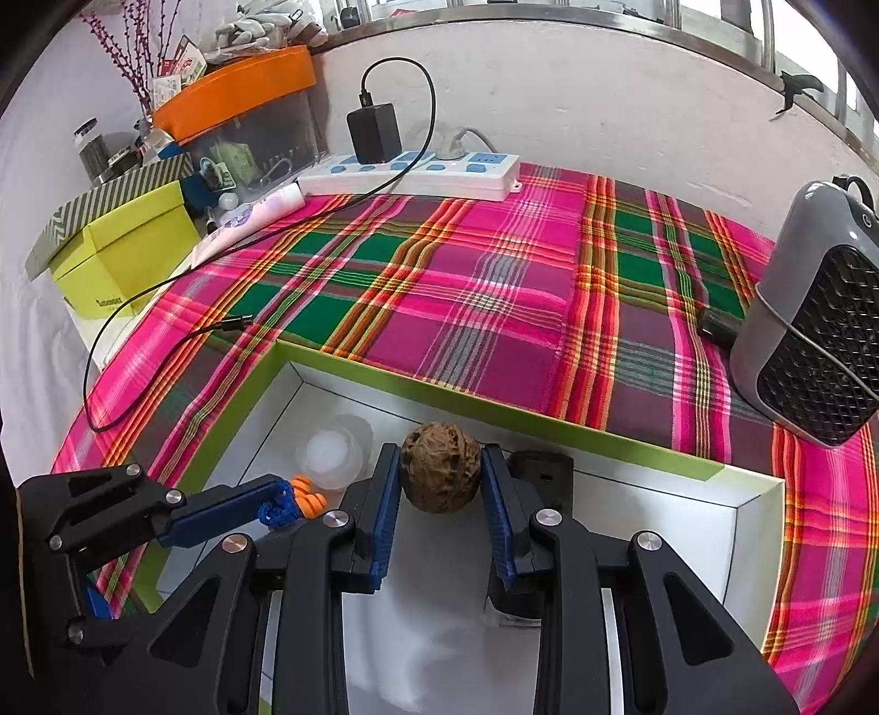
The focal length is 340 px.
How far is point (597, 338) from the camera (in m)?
0.172
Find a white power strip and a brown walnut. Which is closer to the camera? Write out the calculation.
White power strip: pixel (417, 173), depth ≈ 28.6 cm
Brown walnut: pixel (439, 468), depth ≈ 10.4 cm
Comparison: 10.4 < 28.6
Answer: brown walnut
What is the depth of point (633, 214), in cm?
25.5
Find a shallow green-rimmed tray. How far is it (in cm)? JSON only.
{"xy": [494, 404], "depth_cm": 11.7}
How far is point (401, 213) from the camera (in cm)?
28.1
